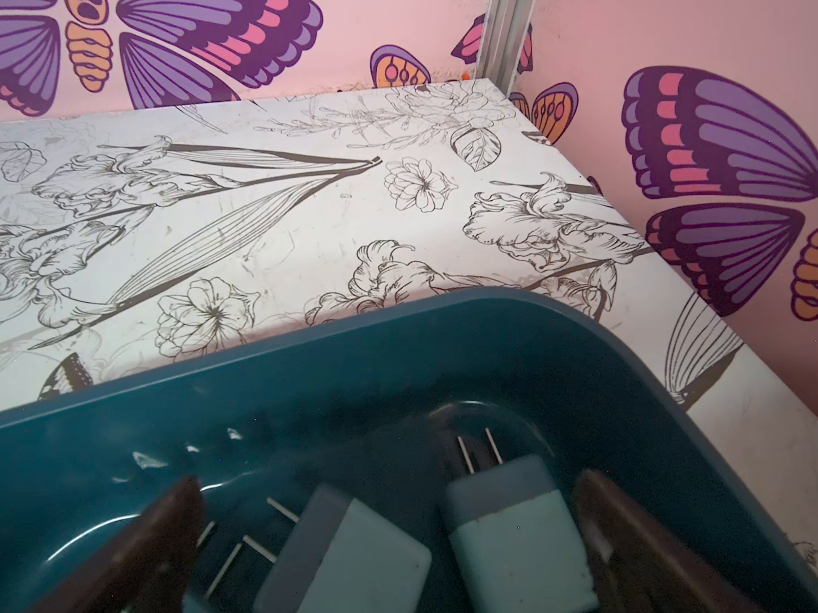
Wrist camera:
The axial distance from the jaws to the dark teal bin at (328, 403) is 5.8 cm.
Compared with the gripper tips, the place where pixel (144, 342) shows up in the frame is higher.
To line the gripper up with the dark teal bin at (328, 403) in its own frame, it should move 2.7 cm left and 2.6 cm down.
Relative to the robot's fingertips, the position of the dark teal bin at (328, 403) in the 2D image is higher.
